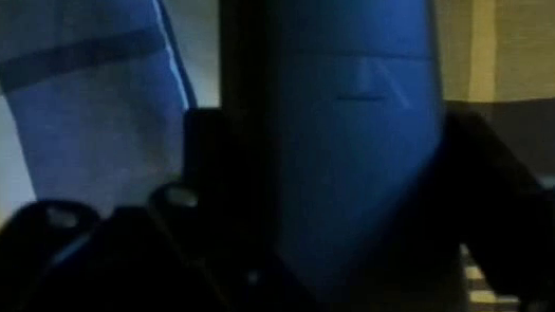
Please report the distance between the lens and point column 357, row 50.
Approx. 6 in.
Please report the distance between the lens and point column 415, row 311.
Approx. 6 in.
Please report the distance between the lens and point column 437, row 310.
Approx. 6 in.
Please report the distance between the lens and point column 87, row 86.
Approx. 9 in.
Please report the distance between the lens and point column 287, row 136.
Approx. 6 in.
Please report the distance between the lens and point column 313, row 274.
Approx. 6 in.
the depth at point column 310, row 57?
Approx. 6 in.
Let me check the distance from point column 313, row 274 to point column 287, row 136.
Approx. 1 in.
